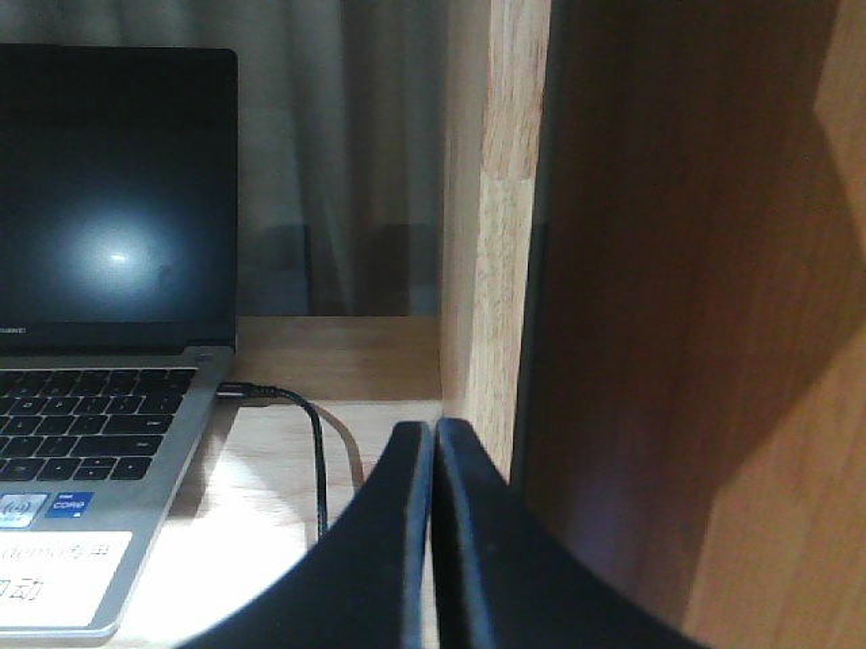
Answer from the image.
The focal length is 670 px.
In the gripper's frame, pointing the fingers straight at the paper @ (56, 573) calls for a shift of 17.3 cm left and 16.0 cm down.
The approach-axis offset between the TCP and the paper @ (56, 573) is 14.7 cm.
